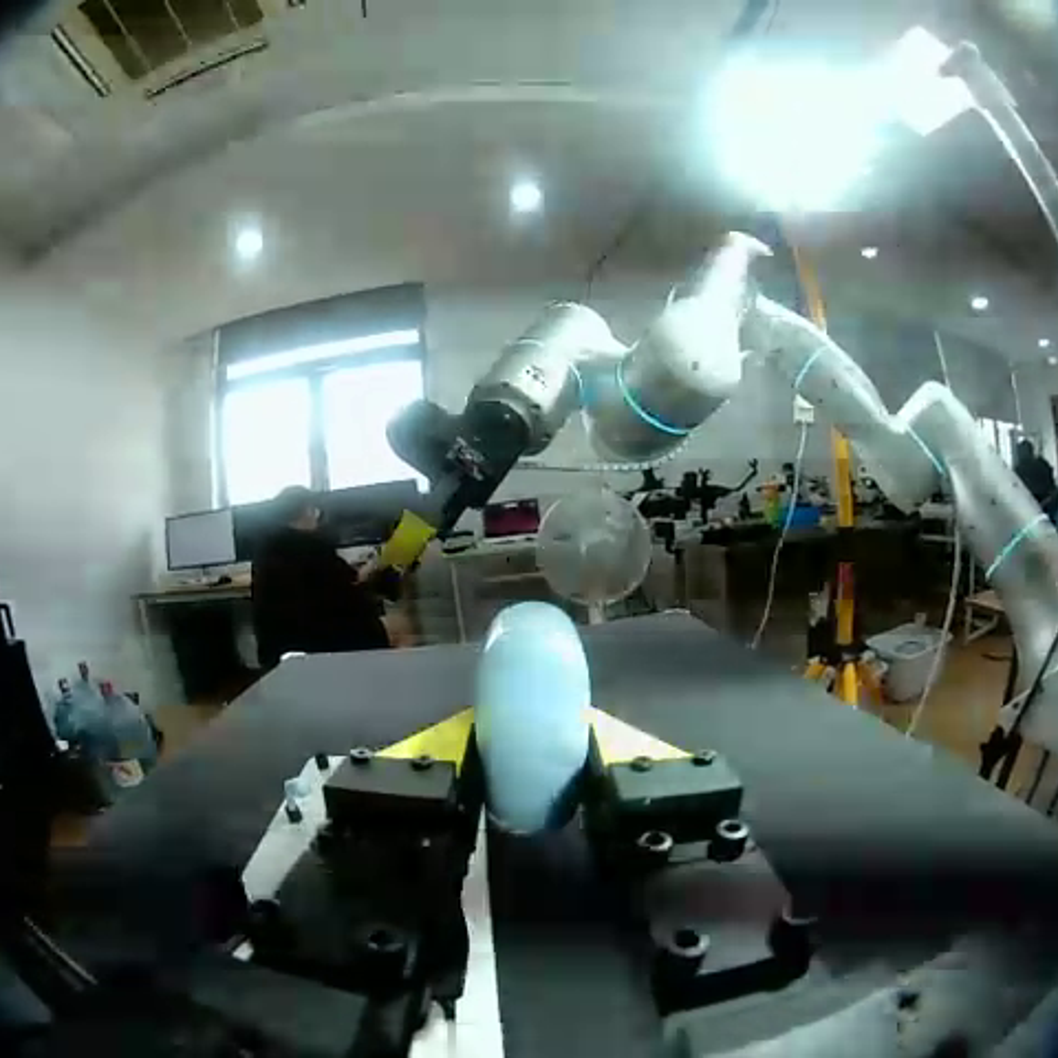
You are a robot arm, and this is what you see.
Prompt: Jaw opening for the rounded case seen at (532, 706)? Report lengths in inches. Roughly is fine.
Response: 1 in

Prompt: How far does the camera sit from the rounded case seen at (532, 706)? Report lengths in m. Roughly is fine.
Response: 0.09 m

